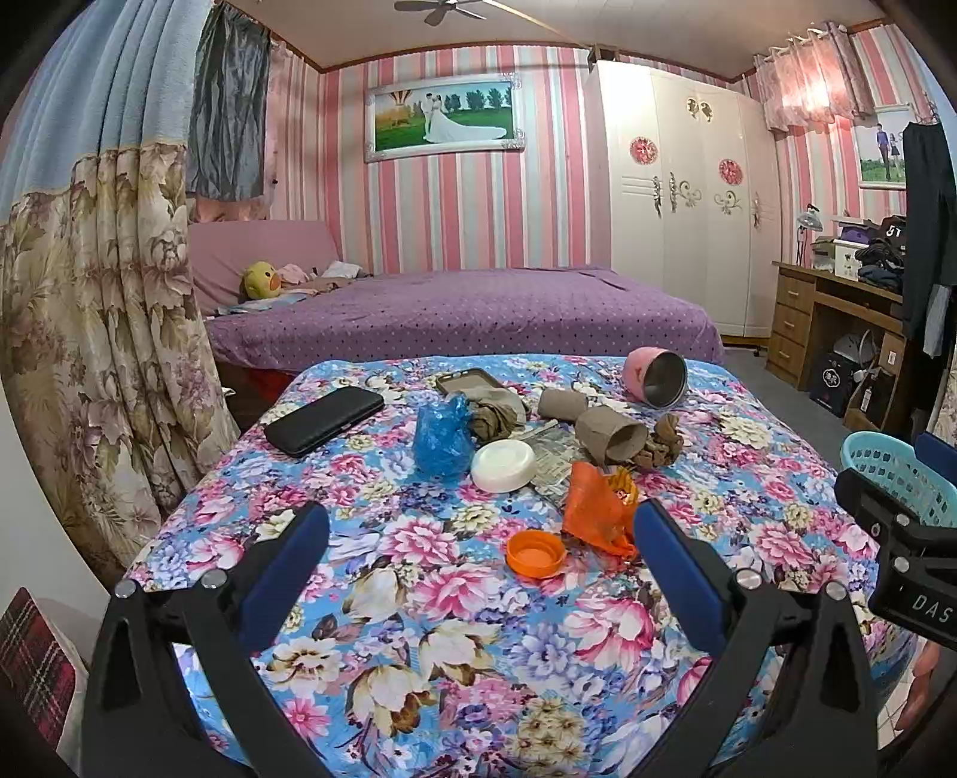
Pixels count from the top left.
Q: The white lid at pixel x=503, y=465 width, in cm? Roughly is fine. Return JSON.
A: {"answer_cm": 6}
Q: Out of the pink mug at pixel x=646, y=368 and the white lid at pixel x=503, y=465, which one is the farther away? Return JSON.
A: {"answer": "pink mug"}
